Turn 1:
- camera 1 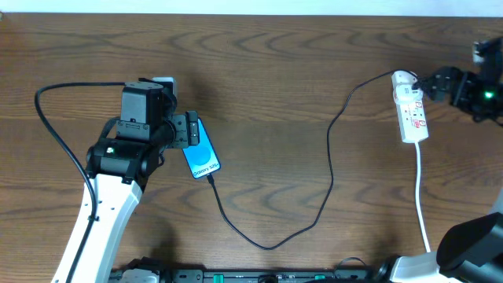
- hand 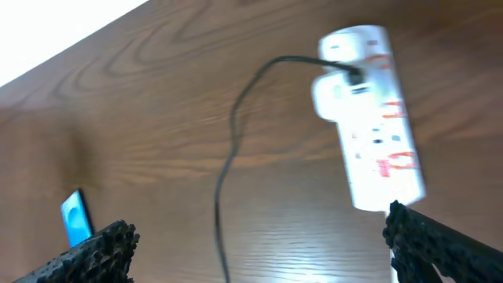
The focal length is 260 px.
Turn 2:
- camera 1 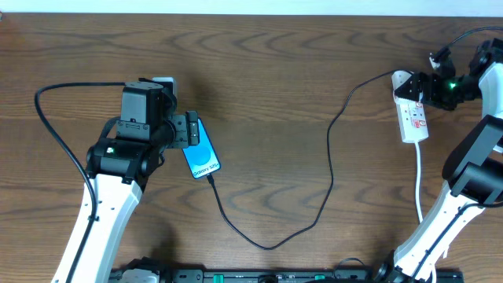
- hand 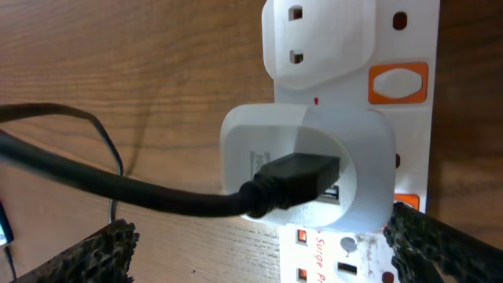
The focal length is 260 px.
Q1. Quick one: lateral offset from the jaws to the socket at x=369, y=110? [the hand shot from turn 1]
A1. 0.128 metres right

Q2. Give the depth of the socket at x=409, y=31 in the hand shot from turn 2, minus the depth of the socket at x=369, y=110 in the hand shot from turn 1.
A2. -0.176 metres

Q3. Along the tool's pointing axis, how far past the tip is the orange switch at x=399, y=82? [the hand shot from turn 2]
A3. 0.028 metres

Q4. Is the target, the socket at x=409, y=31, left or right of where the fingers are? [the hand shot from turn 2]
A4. Right

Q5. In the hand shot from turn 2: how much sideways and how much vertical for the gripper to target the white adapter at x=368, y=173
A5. 0.038 metres right; 0.028 metres up

